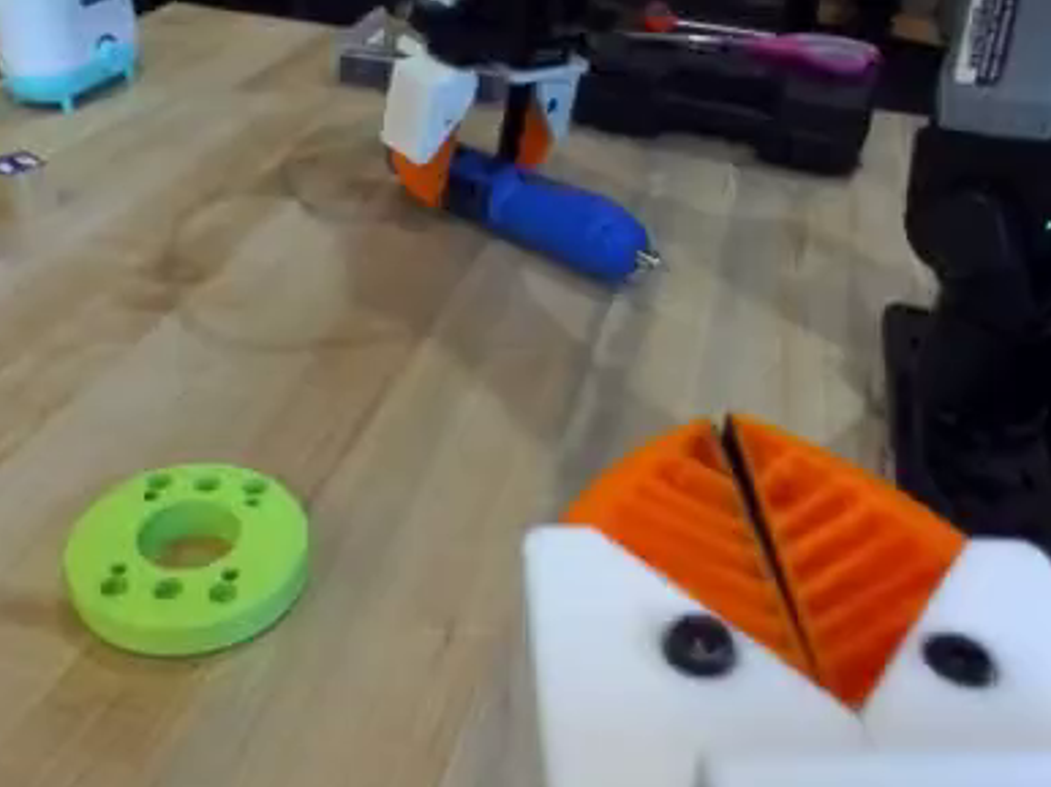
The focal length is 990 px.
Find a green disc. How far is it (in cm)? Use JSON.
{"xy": [162, 608], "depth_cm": 34.5}
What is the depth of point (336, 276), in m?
0.58
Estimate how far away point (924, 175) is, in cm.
43.4
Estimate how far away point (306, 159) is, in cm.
72.1
